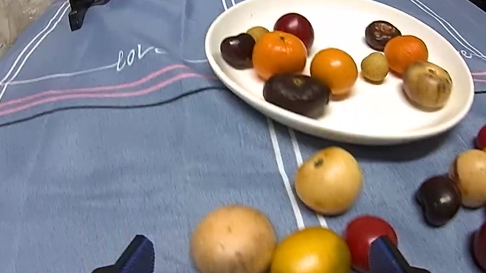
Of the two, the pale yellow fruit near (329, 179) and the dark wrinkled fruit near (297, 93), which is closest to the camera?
That would be the pale yellow fruit.
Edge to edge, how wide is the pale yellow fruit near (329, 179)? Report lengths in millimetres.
The pale yellow fruit near (329, 179): about 38 mm.
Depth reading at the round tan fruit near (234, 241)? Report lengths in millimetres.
Around 137 mm.
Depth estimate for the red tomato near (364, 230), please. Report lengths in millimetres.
The camera is 143 mm from the red tomato near (364, 230).
